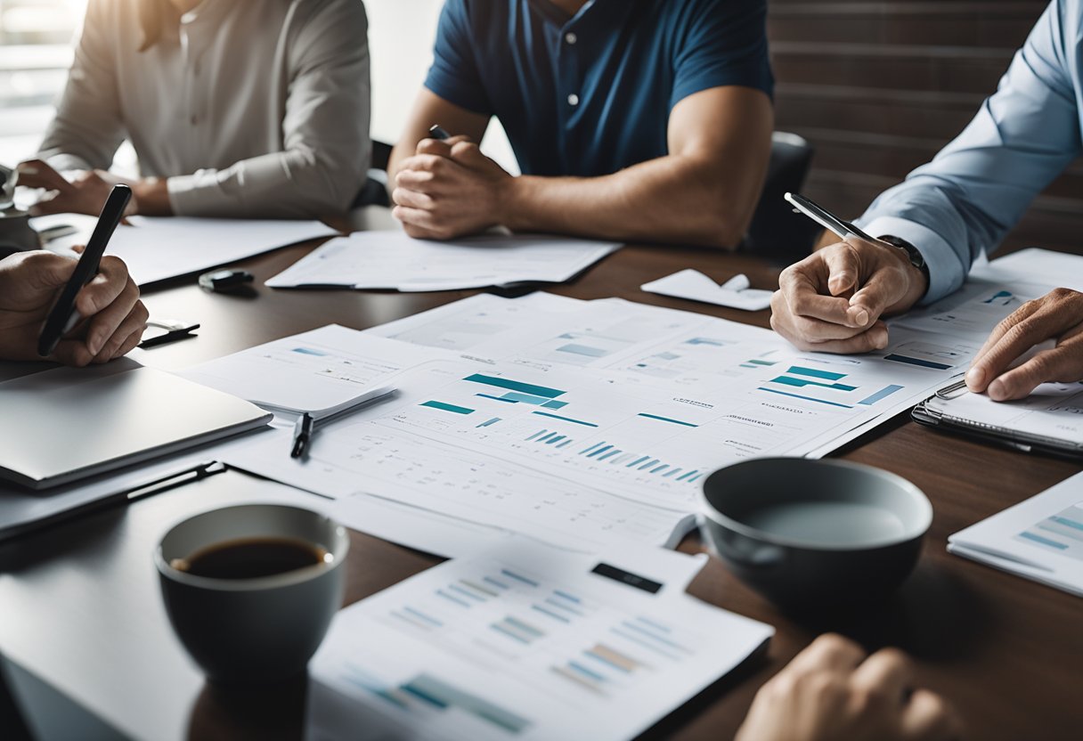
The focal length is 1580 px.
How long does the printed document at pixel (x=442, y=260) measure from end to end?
30.3 centimeters

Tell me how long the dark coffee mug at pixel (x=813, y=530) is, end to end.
10.8 centimeters

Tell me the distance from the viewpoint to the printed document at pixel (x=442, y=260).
136.9 centimeters

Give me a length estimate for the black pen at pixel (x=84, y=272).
12.6 centimeters

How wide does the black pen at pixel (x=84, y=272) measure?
1.3 centimeters

